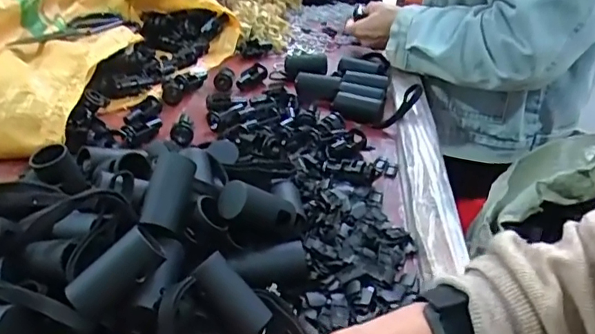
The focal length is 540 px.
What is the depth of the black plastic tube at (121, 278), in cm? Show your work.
Edges: (75, 309), (154, 239)
Actual size ≈ 7.0 cm
Size in the image = √((154 - 75)² + (309 - 239)²) = 106 px
Depth = focal length · actual size / size in the image = 540 · 7.0 / 106 = 35.7 cm
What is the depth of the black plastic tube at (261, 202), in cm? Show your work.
Edges: (218, 197), (295, 218)
Actual size ≈ 6.3 cm
Size in the image = √((295 - 218)² + (218 - 197)²) = 80 px
Depth = focal length · actual size / size in the image = 540 · 6.3 / 80 = 42.5 cm
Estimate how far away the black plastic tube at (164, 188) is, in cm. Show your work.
Edges: (180, 154), (158, 227)
Actual size ≈ 5.7 cm
Size in the image = √((180 - 158)² + (227 - 154)²) = 76 px
Depth = focal length · actual size / size in the image = 540 · 5.7 / 76 = 40.5 cm
